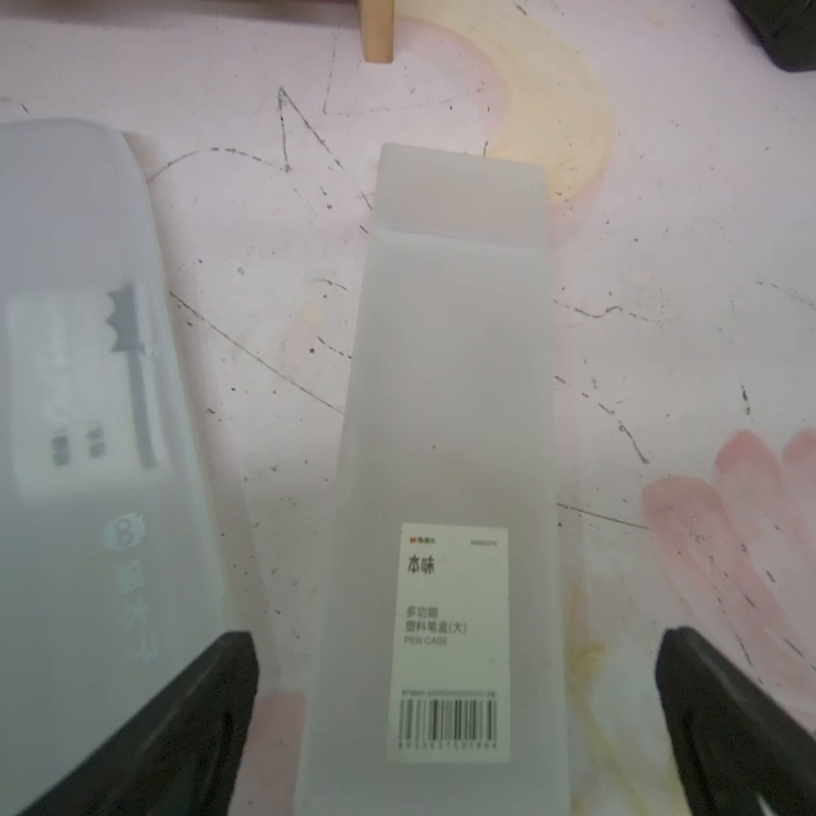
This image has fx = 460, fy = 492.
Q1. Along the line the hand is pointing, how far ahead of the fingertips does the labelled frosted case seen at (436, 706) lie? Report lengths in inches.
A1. 0.7in

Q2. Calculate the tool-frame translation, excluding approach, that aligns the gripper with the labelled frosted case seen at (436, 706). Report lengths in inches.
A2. left: 0.2in; down: 1.8in

